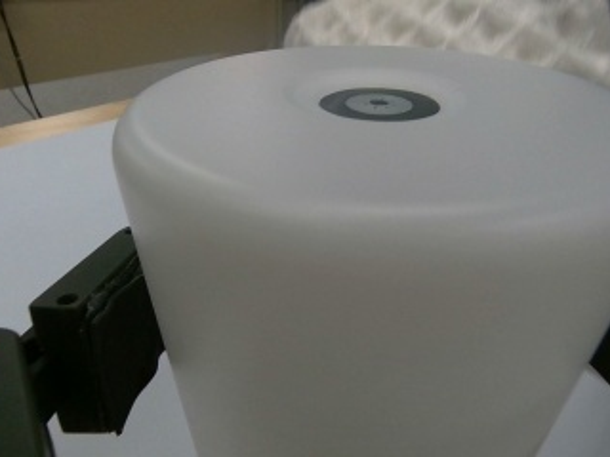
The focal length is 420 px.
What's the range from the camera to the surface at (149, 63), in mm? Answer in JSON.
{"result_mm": 1543}
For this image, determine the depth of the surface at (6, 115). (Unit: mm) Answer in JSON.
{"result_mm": 1405}
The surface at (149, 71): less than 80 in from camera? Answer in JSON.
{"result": true}
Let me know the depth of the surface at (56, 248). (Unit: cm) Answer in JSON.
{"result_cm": 25.0}
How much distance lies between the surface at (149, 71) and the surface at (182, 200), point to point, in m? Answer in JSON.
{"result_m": 1.717}
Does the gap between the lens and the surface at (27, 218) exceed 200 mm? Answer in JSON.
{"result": true}
